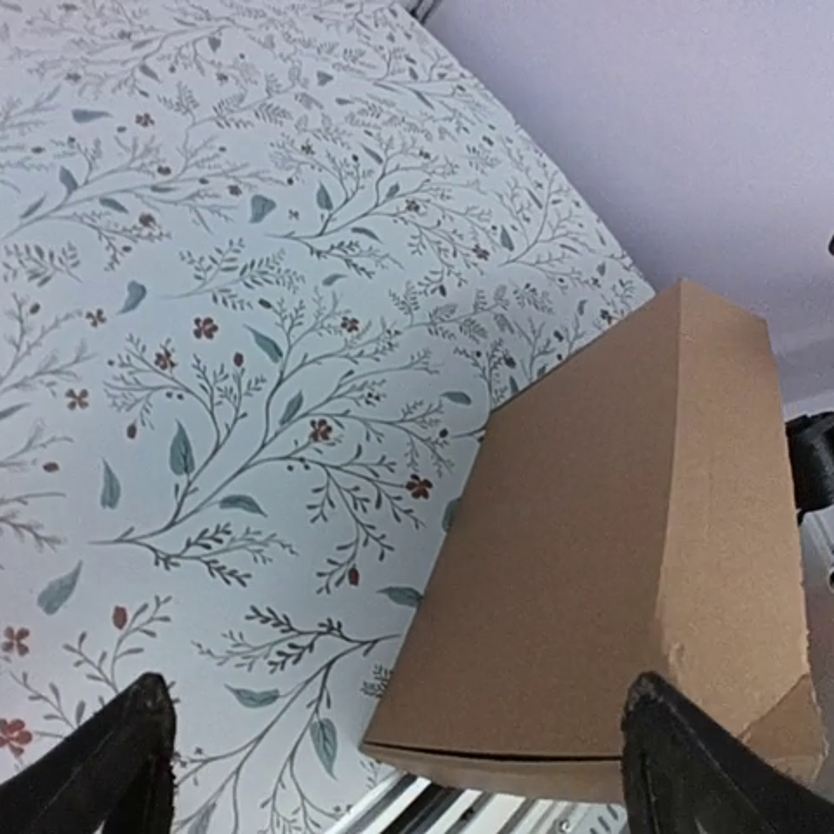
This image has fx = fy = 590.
Q: Ignoring left-right and up-down, how far ahead of the fingers along the tool axis is the cardboard seen at <621, 542>?
a: 11cm
b: 19cm
A: a
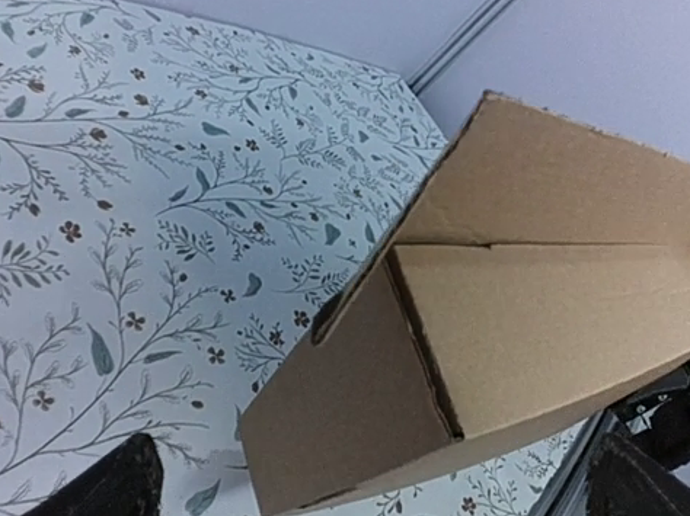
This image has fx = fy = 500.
Q: Ignoring left-right and up-down, how far ahead of the fingers along the tool axis is the cardboard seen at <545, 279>?
a: 8cm
b: 49cm
c: 27cm
d: 15cm
A: a
